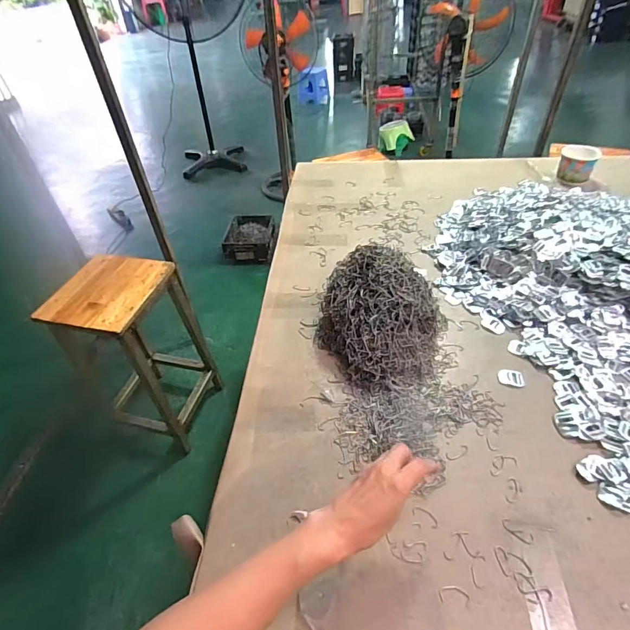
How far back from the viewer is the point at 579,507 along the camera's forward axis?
508 mm

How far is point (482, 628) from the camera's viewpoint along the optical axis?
1.395ft

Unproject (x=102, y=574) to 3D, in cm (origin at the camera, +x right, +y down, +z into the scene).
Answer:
(-61.3, 75.1, 116.4)

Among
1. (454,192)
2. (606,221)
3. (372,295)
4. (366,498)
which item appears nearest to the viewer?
(366,498)

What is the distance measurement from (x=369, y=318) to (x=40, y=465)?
4.351 ft

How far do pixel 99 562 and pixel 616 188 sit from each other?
70.70 inches

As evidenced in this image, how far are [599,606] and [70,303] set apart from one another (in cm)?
126.3

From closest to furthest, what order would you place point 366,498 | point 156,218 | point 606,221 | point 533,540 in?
1. point 366,498
2. point 533,540
3. point 606,221
4. point 156,218

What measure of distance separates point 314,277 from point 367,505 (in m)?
0.550

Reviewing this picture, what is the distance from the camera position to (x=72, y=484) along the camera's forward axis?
4.186 ft

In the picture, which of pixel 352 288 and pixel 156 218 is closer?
pixel 352 288

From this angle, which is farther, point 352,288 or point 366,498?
point 352,288

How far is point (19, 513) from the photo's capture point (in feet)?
4.223

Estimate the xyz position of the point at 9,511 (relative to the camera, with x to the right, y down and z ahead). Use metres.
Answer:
(-0.973, 0.626, 1.282)

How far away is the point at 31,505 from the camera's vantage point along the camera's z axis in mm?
1302

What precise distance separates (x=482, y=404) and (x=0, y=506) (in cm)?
118.0

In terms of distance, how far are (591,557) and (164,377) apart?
152.4 centimetres

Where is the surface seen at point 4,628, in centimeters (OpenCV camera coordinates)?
(-89.7, 90.5, 116.5)

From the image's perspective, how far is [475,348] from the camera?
27.61 inches

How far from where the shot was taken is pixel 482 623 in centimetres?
42.8

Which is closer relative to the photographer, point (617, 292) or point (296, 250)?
point (617, 292)

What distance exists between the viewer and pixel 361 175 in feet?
3.965

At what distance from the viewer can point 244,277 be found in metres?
2.107
